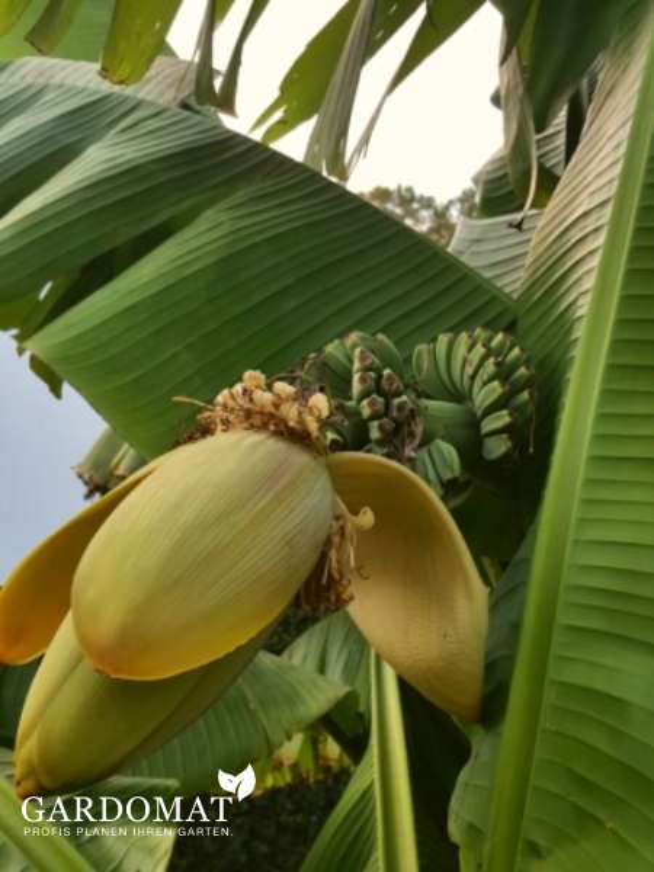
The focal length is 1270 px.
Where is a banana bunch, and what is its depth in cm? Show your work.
Position in the image: (480, 385)
Edge pixels: (435, 340), (529, 435)
Size in the image = √((529 − 435)² + (435 − 340)²) = 134 px
Actual size ≈ 13.1 cm
Distance = focal length × actual size ÷ size in the image = 1270 × 13.1 ÷ 134 = 124.2 cm
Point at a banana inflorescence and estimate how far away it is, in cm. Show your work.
Position in the image: (266, 547)
Edge pixels: (18, 734), (532, 385)
Size in the image = √((532 − 18)² + (734 − 385)²) = 621 px
Actual size ≈ 47.7 cm
Distance = focal length × actual size ÷ size in the image = 1270 × 47.7 ÷ 621 = 97.6 cm
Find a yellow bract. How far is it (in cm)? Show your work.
Position in the image: (414, 584)
Edge pixels: (368, 457), (467, 718)
Size in the image = √((467 − 368)² + (718 − 457)²) = 279 px
Actual size ≈ 23.0 cm
Distance = focal length × actual size ÷ size in the image = 1270 × 23.0 ÷ 279 = 104.7 cm
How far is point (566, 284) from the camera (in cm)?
136.1
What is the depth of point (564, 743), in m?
1.088
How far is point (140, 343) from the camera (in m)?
1.411
